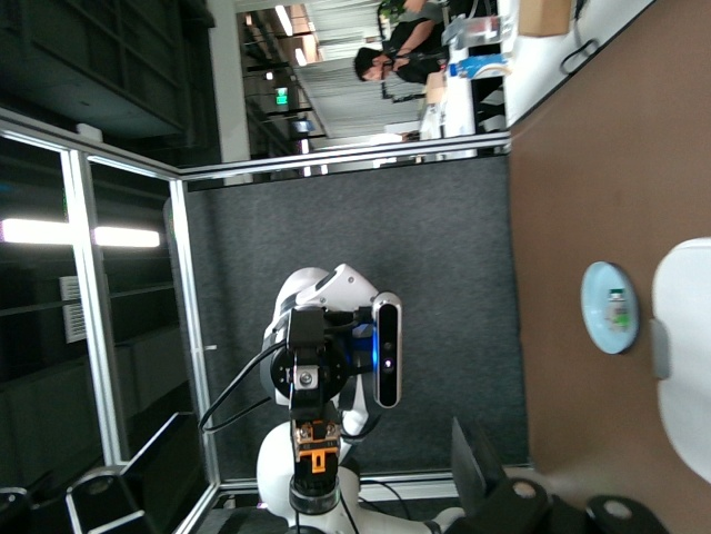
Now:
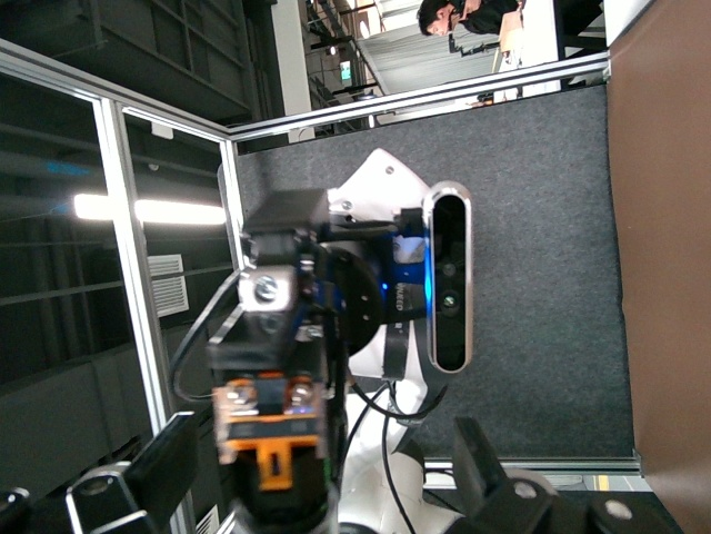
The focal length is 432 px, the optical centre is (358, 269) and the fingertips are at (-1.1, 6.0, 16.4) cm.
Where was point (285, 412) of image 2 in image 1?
[325, 438]
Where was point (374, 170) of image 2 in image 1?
[341, 280]
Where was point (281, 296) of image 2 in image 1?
[313, 381]
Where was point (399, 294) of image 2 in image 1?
[356, 356]
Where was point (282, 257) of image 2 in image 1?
[311, 360]
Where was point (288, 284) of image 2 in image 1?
[316, 375]
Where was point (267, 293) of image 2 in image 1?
[306, 380]
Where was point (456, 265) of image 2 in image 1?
[391, 343]
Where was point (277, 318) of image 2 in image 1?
[314, 393]
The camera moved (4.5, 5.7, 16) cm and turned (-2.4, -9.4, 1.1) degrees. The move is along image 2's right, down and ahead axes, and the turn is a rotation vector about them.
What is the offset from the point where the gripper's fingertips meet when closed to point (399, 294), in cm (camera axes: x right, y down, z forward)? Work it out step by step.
Same point in image 1: (356, 356)
Lens distortion: small
Corrected for the turn = (356, 356) rotated by (2.4, 9.4, -1.1) degrees = (429, 338)
Disparity in y = 338 - 294 = 44 px
Pixels from centre = 338 - 269 = 69 px
Depth = (focal length · move down - pixels from centre · move ahead) / disparity = (432 · 5.7 - 69 · 16) / 44 = (2462.4 - 1104) / 44 = 1358.4 / 44 = 30.9 cm
Right of the camera = (x - centre x) · depth / focal length = (399 - 358) · 30.9 / 432 = 2.9 cm
Down from the camera = (y - centre y) · depth / focal length = (294 - 269) · 30.9 / 432 = 1.8 cm
Offset = (right, down, depth) - fingertips = (2.9, 1.8, 30.9) - (-1.1, 6.0, 16.4) = (4.0, -4.2, 14.5) cm
Would closing now pinch that exact spot? no
